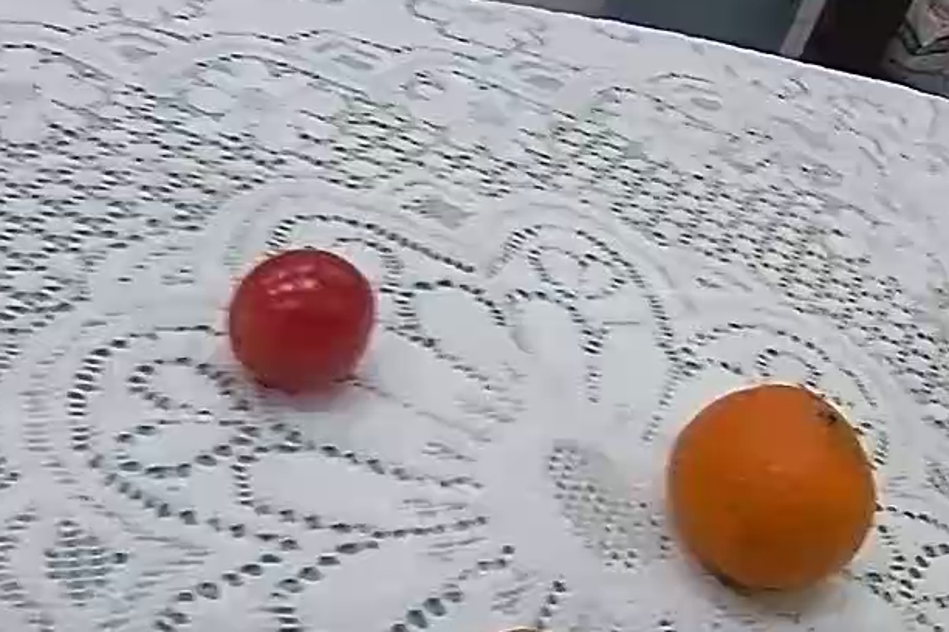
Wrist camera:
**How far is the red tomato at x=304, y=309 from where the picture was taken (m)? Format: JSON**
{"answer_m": 0.234}

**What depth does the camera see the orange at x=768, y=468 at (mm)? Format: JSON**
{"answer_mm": 226}

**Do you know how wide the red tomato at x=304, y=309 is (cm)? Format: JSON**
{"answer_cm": 3.0}

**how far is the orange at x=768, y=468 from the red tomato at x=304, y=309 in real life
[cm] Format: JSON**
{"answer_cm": 9.9}

